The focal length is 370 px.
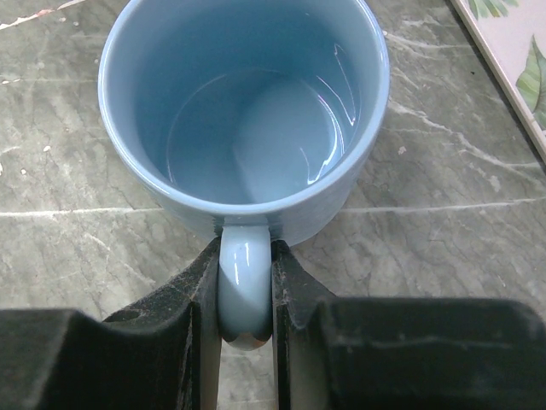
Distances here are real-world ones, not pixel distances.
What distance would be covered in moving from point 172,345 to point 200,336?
0.023m

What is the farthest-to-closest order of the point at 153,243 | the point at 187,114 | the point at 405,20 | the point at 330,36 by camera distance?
the point at 405,20 > the point at 153,243 > the point at 187,114 > the point at 330,36

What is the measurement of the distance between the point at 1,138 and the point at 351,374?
24.0 cm

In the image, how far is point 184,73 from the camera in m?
0.158

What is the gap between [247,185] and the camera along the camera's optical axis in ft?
0.580

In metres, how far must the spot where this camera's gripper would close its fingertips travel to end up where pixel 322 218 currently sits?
0.032

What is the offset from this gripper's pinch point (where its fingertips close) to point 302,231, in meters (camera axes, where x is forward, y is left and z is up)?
(0.002, -0.021, 0.007)

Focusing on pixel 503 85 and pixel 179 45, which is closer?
pixel 179 45

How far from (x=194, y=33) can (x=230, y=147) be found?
0.053m

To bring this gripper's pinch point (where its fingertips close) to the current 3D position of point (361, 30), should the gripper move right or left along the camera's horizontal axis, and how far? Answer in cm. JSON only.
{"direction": "right", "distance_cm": 3.9}

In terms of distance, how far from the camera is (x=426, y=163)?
0.208 m

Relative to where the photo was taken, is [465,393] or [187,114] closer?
[465,393]

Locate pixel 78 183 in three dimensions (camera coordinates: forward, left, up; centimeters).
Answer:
(20.0, 10.7, 1.2)

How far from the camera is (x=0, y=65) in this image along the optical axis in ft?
0.695

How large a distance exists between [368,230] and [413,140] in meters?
0.058

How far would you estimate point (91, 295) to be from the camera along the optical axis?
18.9cm

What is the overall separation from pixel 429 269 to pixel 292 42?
13.4 centimetres

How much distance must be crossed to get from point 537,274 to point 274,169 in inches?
5.97

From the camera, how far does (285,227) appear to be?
0.438ft

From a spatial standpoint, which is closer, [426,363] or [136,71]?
[426,363]

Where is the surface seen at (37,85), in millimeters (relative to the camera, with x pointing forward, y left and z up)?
(210, 137, 69)

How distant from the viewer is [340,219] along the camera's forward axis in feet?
0.658

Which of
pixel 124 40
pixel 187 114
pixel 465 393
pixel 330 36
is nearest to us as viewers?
pixel 465 393

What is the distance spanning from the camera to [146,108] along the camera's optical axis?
142 millimetres

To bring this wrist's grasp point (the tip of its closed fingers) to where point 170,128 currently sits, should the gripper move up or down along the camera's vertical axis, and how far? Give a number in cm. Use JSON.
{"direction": "up", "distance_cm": 5.2}

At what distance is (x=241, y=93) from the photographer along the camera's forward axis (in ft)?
0.581

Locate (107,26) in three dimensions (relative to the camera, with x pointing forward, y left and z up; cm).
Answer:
(21.8, 9.9, 10.7)
